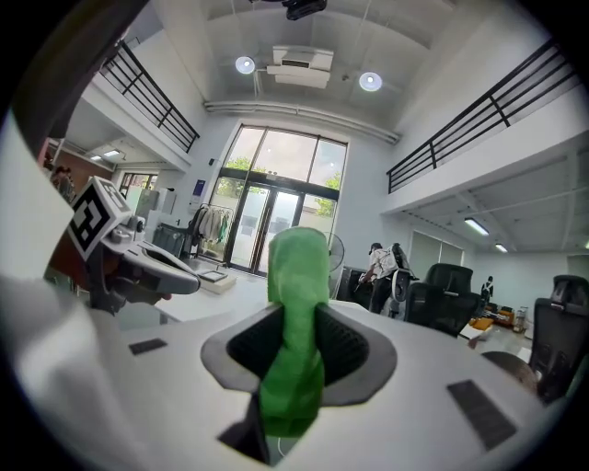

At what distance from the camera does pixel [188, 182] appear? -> 327 centimetres
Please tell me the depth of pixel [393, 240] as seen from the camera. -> 338 centimetres
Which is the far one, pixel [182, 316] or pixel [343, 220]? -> pixel [343, 220]
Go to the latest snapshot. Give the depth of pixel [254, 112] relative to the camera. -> 340 centimetres
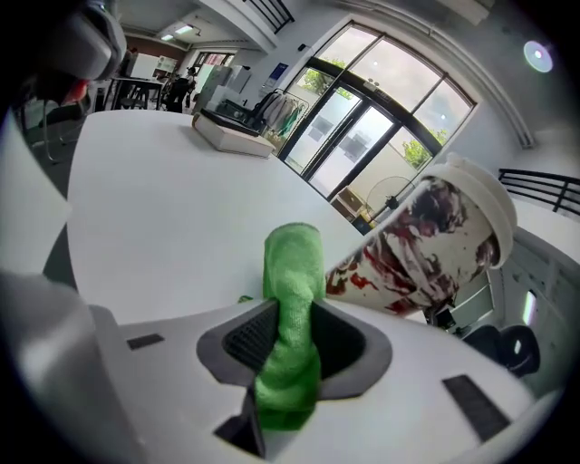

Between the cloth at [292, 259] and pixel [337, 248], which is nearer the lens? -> the cloth at [292, 259]
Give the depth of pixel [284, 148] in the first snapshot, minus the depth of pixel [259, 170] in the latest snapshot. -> 344 centimetres
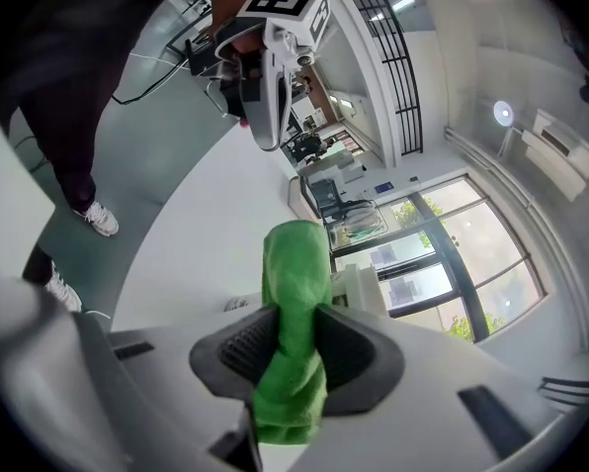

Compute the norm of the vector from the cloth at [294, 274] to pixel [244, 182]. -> 29 centimetres
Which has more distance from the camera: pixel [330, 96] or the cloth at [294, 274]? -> pixel [330, 96]
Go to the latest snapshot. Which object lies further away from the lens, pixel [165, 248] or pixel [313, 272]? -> pixel [165, 248]
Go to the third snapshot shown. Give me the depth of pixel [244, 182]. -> 32 centimetres
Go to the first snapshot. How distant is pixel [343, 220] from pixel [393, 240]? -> 153 centimetres
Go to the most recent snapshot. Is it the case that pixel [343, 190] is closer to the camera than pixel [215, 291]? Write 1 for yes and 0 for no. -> 0
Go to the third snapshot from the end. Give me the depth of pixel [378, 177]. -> 349 centimetres
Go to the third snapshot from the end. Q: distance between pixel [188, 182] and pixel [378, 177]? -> 543 centimetres
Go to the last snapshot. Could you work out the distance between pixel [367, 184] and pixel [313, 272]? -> 445 centimetres
